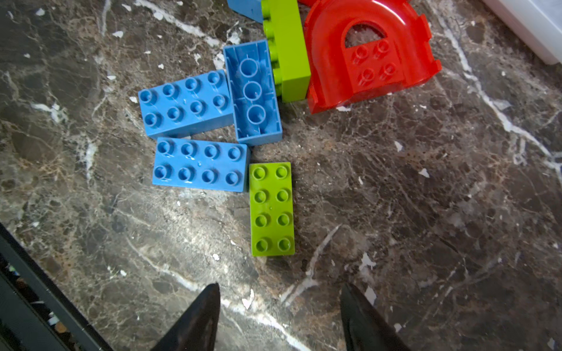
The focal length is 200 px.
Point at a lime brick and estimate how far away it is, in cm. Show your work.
Location: (271, 209)
Endpoints: (250, 210), (293, 208)
Size in the image = √((293 − 250)² + (210 − 208)²) = 43 px
True size ≈ 3.1 cm
Distance from the camera = focal length × true size ÷ size in the image = 200 × 3.1 ÷ 43 = 14.4 cm
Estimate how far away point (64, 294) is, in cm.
15.0
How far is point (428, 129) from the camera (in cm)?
15.8
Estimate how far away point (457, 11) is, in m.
0.165
